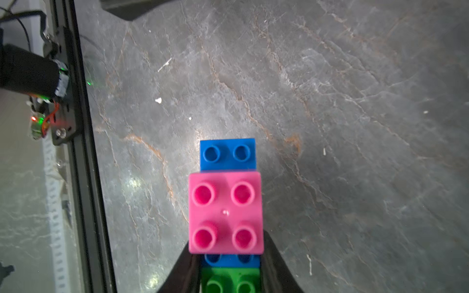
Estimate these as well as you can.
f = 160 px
If I want the fingers aimed exactly at the blue square brick near (223, 154), how do I shift them without going forward? Roughly is fine. Don't use digits. Left zero centimetres and up four centimetres.
fingers to the pink lego brick near (225, 194) how far
Roughly is fine. Don't use digits. Four centimetres.
